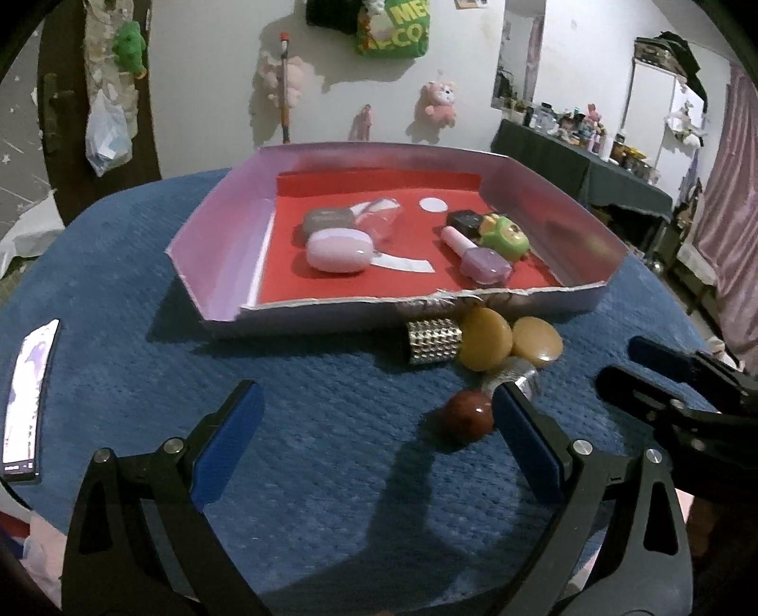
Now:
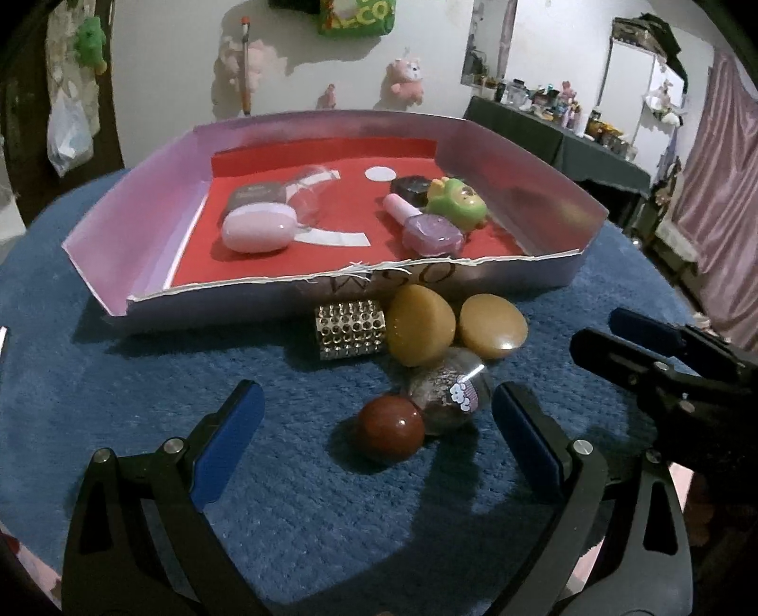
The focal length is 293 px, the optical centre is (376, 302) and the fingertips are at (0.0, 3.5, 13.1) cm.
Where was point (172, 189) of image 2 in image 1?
[243, 206]
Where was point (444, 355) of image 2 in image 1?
[505, 362]
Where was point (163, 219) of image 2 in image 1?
[239, 234]
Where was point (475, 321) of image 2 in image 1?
[523, 338]
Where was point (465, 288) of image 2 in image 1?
[517, 311]
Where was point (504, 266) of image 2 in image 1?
[547, 296]
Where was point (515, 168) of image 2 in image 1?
[550, 205]
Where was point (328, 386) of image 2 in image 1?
[413, 385]
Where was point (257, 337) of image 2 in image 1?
[348, 345]
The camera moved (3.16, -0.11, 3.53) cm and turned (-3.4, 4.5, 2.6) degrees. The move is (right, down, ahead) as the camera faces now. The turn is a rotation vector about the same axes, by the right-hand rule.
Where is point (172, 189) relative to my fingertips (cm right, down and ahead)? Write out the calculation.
In image 1: (243, 206)
Lens distortion: too large to triangulate
Depth ≈ 19.6 cm
Right of the camera ≈ -17.8 cm
Down from the camera ≈ -9.9 cm
Offset = (right, down, depth) - fingertips = (-17.8, -9.9, 19.6) - (0.0, 3.5, 13.1) = (-17.8, -13.4, 6.5) cm
Would the fingertips close on that exact spot? no
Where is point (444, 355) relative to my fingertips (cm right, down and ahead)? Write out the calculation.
In image 1: (505, 362)
Lens distortion: too large to triangulate
Depth ≈ 11.8 cm
Right of the camera = (x - centre x) * depth / focal length = (444 - 376) * 11.8 / 293 = 2.7 cm
Down from the camera = (y - centre y) * depth / focal length = (355 - 302) * 11.8 / 293 = 2.1 cm
Offset = (right, down, depth) - fingertips = (2.7, 2.1, 11.8) - (0.0, 3.5, 13.1) = (2.7, -1.4, -1.3) cm
Would the fingertips close on that exact spot? maybe
